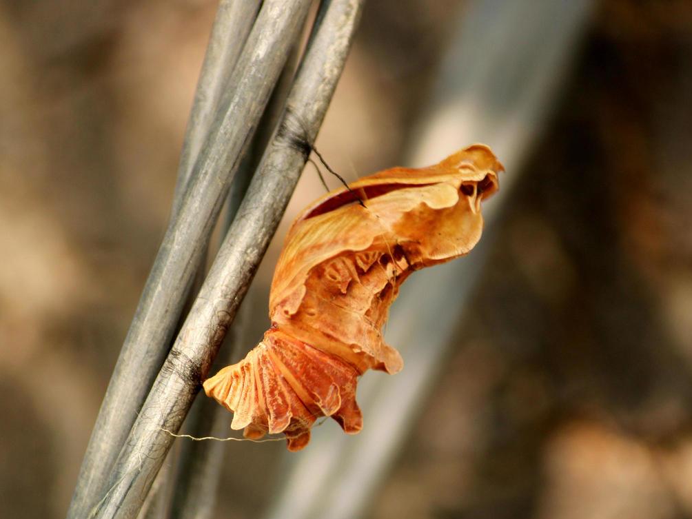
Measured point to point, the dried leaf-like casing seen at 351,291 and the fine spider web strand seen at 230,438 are 0.7 inches apart.
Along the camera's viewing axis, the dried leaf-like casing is 3.8 inches out.
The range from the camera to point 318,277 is 3.7 inches.
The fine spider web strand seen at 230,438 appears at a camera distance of 4.0 inches.
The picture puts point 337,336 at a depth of 3.7 inches.
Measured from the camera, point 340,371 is 3.8 inches away.
